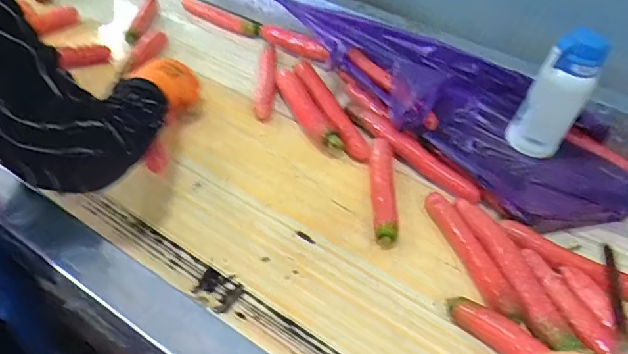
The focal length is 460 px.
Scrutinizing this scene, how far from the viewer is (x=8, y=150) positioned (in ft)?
1.560

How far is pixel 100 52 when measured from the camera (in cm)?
94.6

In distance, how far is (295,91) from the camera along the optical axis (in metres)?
0.876

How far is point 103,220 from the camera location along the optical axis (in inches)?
25.16

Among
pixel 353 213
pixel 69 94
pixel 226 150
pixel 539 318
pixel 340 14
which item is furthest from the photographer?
pixel 340 14

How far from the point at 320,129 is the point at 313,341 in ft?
1.263

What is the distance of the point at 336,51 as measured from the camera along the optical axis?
91.3cm

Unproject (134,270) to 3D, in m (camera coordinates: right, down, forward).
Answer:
(-0.182, 0.095, 0.468)

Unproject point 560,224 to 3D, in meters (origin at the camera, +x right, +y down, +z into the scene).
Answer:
(0.384, 0.074, 0.719)

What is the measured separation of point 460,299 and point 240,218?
32.0 centimetres

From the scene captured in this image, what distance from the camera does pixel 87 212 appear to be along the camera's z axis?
2.115 ft

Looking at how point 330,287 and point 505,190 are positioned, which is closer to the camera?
point 330,287

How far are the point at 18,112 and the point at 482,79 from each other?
73.6 cm

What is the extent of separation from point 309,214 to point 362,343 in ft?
0.706

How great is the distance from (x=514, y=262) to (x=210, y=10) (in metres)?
0.902

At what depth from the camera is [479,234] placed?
0.665 metres

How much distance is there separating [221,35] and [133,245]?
62.4cm

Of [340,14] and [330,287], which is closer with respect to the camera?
[330,287]

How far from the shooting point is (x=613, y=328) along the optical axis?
0.565m

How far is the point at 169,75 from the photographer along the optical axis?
764 millimetres

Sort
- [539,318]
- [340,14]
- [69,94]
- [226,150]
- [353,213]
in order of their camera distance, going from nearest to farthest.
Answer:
[69,94], [539,318], [353,213], [226,150], [340,14]

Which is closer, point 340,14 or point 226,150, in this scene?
point 226,150

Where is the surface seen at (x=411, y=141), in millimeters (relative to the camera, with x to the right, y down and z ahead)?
(165, -61, 779)
